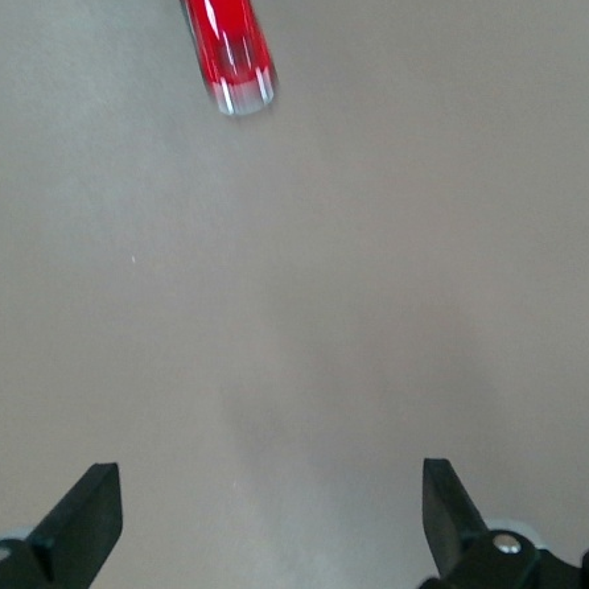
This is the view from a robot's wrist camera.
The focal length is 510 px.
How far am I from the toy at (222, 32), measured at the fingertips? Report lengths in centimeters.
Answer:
27.8
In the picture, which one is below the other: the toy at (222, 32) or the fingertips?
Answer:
the fingertips
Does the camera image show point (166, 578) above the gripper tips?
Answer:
no
